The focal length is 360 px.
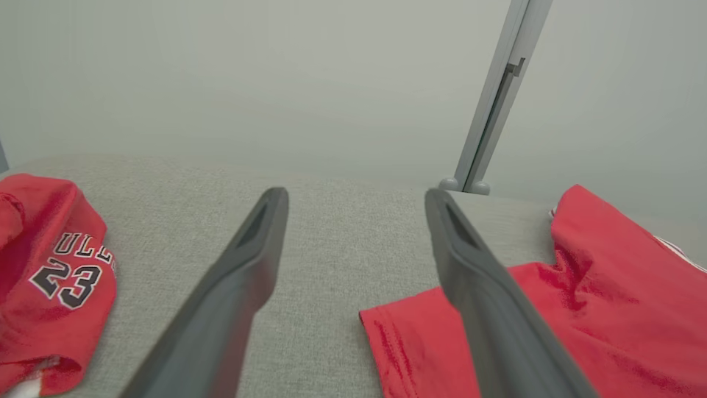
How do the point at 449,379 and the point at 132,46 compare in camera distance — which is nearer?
the point at 449,379

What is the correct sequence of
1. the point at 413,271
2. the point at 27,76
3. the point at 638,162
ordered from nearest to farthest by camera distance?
the point at 413,271 < the point at 27,76 < the point at 638,162

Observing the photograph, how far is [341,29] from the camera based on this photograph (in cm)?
60.3

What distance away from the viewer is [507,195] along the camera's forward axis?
2.562 feet

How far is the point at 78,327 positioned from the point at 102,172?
0.24 m

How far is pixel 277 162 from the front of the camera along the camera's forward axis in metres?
0.74

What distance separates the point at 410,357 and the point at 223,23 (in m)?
0.60

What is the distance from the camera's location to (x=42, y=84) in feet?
2.16

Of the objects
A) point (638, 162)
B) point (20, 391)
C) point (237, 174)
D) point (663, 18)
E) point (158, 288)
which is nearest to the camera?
point (20, 391)

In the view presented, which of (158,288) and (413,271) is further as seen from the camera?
(413,271)

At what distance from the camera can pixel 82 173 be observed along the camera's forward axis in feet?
1.26

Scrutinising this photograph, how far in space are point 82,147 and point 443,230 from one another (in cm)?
86.2

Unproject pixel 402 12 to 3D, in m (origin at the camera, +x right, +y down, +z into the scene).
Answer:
(0.082, -0.315, 0.587)

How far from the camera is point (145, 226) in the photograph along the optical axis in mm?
313

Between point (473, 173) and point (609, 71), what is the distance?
31.4cm

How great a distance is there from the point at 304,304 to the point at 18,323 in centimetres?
16.1

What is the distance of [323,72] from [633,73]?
0.58m

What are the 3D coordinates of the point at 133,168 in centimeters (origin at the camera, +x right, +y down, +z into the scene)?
(-24.4, -3.4, 40.6)

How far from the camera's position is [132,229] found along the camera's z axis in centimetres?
30.8

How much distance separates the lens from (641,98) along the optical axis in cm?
65.4

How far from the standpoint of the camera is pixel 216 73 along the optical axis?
64.5 centimetres

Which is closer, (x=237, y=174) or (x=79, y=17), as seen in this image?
(x=237, y=174)

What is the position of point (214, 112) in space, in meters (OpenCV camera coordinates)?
(-0.263, -0.164, 0.685)
